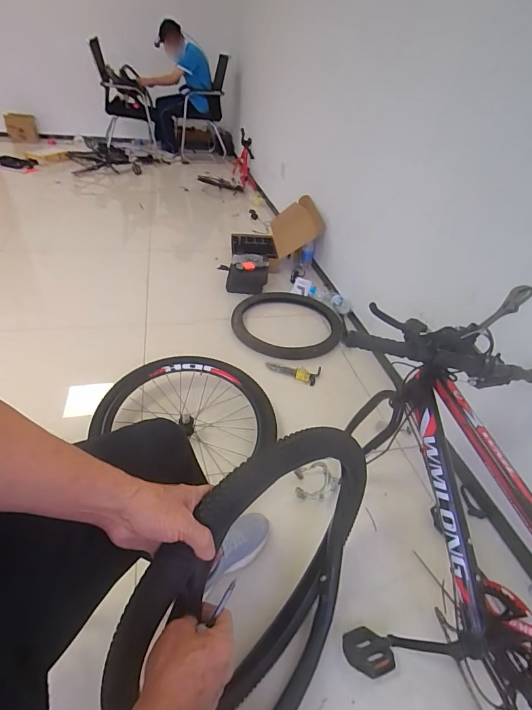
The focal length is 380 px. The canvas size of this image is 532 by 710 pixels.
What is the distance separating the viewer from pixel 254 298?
5.749 ft

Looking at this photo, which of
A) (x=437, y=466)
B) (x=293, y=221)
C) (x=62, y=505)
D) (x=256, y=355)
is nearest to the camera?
(x=62, y=505)

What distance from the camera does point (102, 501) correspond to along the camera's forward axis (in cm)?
38.7

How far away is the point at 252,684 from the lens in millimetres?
667

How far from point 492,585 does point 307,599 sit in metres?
0.350

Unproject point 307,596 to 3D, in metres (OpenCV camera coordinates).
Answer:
(0.080, 0.472, 0.740)

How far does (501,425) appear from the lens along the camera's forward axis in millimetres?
953

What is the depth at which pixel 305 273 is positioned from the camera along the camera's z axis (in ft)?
6.608

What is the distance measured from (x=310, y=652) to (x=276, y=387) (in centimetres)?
80.7

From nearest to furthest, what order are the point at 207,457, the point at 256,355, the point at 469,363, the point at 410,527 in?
the point at 469,363
the point at 410,527
the point at 207,457
the point at 256,355

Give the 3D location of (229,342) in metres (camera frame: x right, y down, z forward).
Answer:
(-0.153, -0.052, 1.560)

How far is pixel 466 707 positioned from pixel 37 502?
851 mm

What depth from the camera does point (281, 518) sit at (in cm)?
100.4

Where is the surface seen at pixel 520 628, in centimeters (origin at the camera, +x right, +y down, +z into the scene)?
(41.4, 44.3, 61.4)

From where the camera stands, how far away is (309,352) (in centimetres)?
146.9

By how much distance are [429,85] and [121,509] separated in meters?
1.279

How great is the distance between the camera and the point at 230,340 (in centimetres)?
156.1

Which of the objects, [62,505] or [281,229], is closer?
[62,505]

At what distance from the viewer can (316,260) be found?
6.628ft

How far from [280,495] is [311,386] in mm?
440

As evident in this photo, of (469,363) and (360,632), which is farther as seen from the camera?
(360,632)

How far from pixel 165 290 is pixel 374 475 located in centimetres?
155.9

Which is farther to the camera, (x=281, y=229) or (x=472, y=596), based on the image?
(x=281, y=229)
